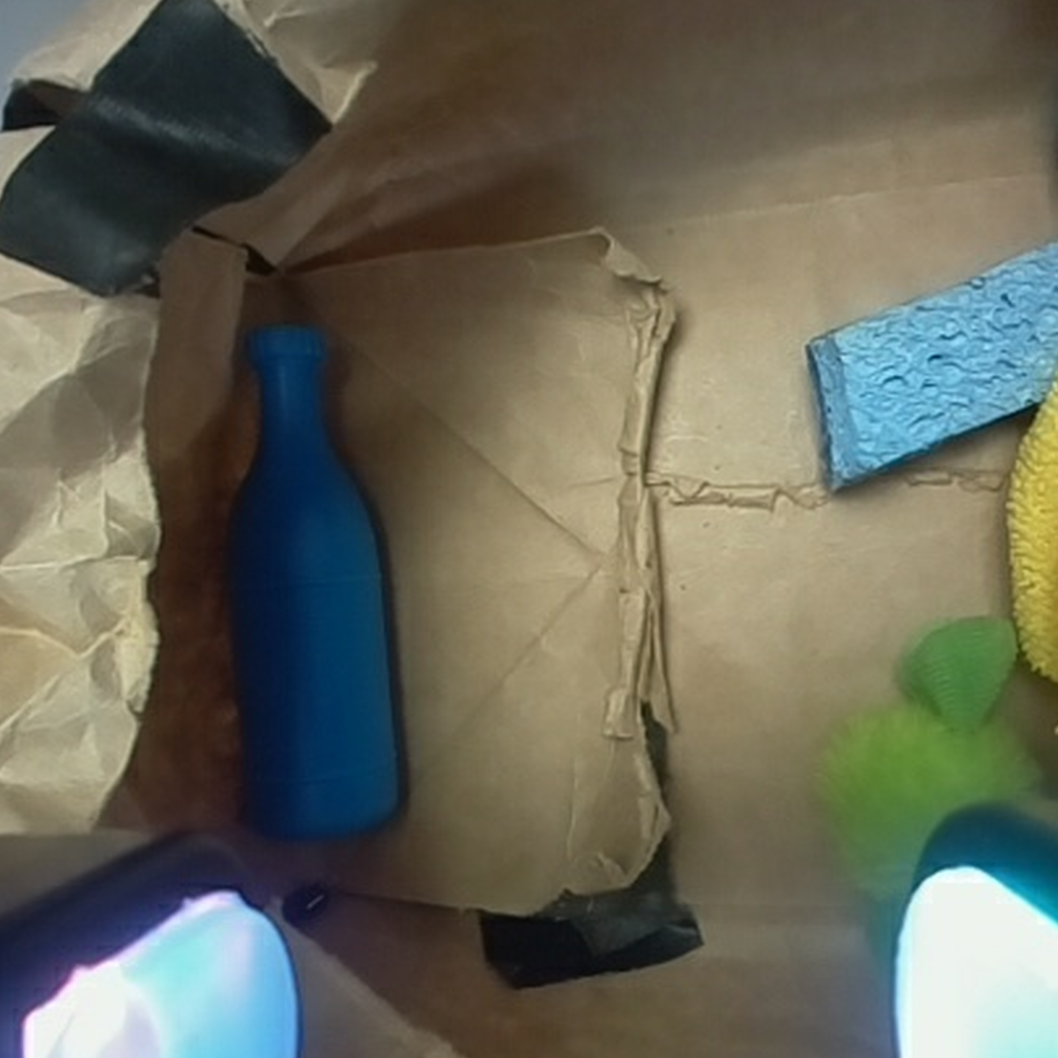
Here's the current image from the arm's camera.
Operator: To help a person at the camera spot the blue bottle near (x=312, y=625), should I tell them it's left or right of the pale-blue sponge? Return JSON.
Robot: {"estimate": "left"}
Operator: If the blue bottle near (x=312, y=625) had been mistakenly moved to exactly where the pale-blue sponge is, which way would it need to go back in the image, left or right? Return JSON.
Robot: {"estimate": "left"}
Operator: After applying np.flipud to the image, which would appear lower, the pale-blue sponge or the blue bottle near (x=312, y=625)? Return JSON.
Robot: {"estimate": "the pale-blue sponge"}
